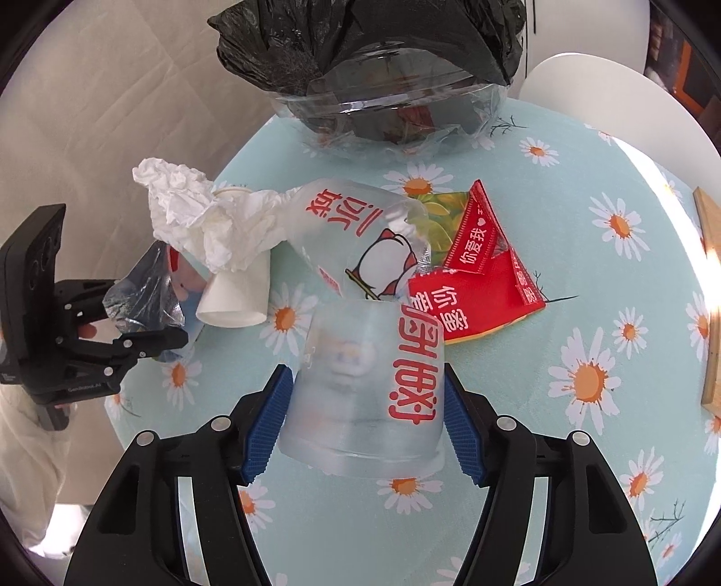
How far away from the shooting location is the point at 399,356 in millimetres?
84

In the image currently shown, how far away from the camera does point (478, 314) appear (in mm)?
151

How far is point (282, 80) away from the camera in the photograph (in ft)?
0.456

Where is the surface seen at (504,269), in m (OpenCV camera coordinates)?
(0.089, -0.019, 0.154)

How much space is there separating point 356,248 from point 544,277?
5.14 inches

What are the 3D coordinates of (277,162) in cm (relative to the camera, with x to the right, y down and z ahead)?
(-9.5, -15.9, 28.3)

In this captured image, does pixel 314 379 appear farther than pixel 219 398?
No

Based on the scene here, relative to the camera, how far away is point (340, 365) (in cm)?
8.8

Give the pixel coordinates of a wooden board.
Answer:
(711,293)

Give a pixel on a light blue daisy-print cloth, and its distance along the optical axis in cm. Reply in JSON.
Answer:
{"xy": [586, 360], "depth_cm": 13.1}

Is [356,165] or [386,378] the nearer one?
[386,378]

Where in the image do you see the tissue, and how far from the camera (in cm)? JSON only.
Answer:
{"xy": [203, 216], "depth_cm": 13.1}

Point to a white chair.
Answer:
(608, 90)

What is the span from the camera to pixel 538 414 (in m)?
0.131

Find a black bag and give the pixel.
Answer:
[383,59]

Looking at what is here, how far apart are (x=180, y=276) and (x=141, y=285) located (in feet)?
0.109

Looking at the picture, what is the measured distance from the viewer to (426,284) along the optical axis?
16.7 cm

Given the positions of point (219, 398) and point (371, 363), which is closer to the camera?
point (371, 363)

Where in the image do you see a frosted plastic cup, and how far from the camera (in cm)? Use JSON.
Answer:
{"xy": [360, 383], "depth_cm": 8.3}

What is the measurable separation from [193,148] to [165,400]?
47.7 centimetres

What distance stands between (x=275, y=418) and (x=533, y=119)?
1.129ft

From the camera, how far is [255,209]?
0.159 m

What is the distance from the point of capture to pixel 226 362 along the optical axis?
0.207 metres
